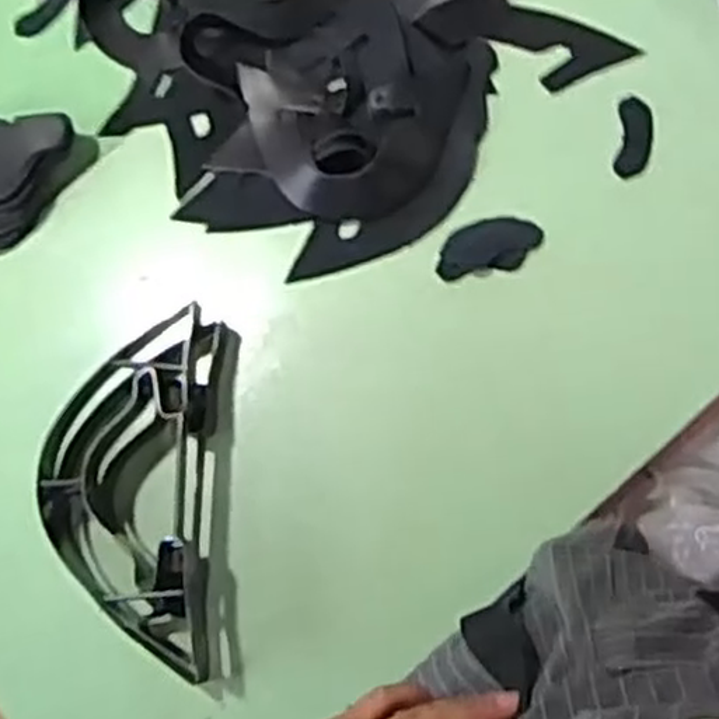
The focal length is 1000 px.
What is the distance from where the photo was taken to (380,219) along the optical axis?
0.864 meters

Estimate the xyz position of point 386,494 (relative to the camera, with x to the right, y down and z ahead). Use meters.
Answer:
(0.022, 0.110, 0.817)

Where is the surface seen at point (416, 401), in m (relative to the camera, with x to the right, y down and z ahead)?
(0.048, 0.035, 0.832)

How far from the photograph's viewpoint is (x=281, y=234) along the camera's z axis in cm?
87.6

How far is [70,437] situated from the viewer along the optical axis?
2.704ft

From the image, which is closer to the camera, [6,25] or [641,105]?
[641,105]

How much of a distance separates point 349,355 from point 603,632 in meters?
0.374

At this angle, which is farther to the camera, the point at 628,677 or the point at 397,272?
the point at 397,272

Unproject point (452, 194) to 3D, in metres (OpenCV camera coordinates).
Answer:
(0.080, -0.142, 0.862)

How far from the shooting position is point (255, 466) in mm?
831

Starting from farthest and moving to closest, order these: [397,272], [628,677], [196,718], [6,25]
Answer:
[6,25], [397,272], [196,718], [628,677]

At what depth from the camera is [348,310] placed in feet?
2.794

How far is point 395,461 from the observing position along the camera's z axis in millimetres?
822

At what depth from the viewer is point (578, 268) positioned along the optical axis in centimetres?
83.7

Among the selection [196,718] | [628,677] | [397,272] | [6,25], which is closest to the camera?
[628,677]

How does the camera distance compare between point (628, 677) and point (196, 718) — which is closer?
point (628, 677)

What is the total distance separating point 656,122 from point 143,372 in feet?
1.577

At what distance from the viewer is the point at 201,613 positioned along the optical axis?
0.784m

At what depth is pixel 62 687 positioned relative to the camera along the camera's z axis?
0.808 metres

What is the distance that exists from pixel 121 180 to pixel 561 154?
0.391m

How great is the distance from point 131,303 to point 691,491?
504 mm

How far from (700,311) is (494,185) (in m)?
0.203

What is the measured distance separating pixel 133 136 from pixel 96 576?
393 mm
